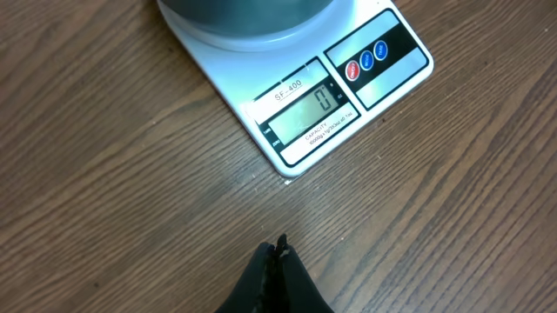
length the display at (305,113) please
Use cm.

Probably 5.1 centimeters.

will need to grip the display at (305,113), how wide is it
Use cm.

Close to 2.0 centimeters.

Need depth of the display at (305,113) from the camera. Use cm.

The display at (305,113) sits about 20.5 centimeters away.

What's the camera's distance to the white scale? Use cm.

Its depth is about 20.6 centimeters.

